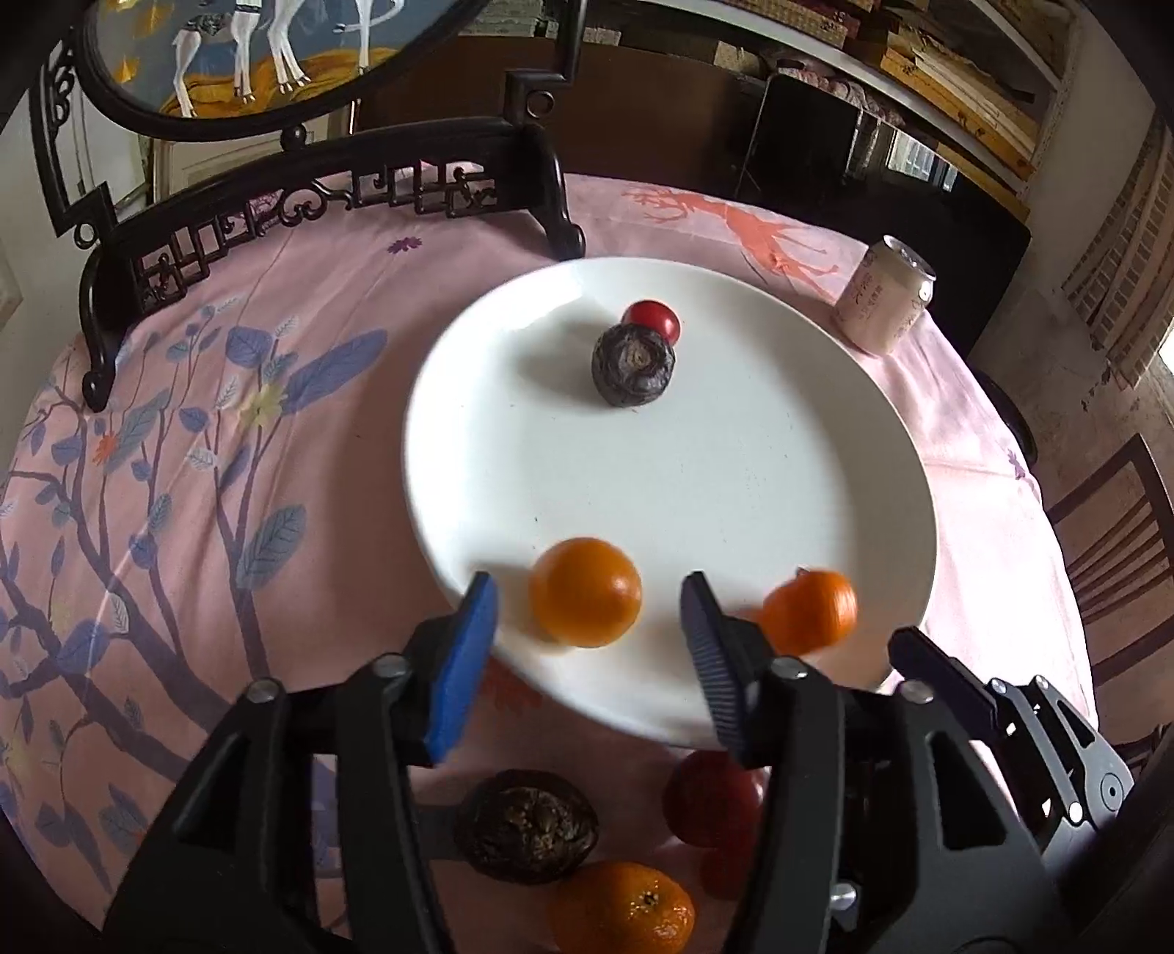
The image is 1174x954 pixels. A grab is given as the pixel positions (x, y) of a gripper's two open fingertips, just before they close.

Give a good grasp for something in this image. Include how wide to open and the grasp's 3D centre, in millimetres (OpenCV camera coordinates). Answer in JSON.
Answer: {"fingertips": [[577, 349], [688, 381]], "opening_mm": 59, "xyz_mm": [24, -52, 227]}

